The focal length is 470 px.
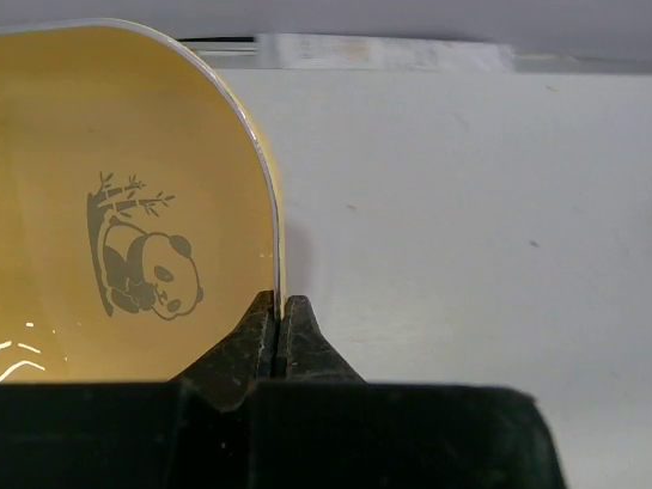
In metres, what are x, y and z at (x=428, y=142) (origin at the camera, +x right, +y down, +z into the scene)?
(0.116, -0.115, 0.538)

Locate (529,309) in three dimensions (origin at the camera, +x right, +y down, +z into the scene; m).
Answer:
(0.214, 0.068, 0.503)

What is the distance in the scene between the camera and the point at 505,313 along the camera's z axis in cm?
49.7

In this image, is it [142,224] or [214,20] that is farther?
[214,20]

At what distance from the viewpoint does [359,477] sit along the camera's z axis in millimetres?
30

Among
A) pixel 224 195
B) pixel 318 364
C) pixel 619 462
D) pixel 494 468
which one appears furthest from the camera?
pixel 619 462

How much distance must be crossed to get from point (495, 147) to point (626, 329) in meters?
0.242

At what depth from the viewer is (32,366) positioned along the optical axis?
7.93 inches

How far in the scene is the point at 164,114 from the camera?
189 mm

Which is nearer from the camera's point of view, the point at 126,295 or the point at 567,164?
the point at 126,295

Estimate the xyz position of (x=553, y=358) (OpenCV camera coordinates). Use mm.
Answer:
(234, 118, 492)

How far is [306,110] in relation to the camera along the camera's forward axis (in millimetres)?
523

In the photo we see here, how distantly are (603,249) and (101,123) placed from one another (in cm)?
53.4

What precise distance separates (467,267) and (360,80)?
243 millimetres

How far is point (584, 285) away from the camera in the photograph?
20.53 inches

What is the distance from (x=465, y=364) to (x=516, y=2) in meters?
0.407

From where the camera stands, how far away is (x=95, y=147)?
0.198 m

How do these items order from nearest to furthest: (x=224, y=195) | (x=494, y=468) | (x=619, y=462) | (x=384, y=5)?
(x=494, y=468)
(x=224, y=195)
(x=619, y=462)
(x=384, y=5)

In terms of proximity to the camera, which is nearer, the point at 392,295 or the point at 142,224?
the point at 142,224

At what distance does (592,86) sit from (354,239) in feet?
1.232

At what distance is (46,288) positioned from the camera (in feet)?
0.686

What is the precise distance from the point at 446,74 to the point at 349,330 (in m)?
0.330

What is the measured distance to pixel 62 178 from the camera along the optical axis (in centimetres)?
20.3
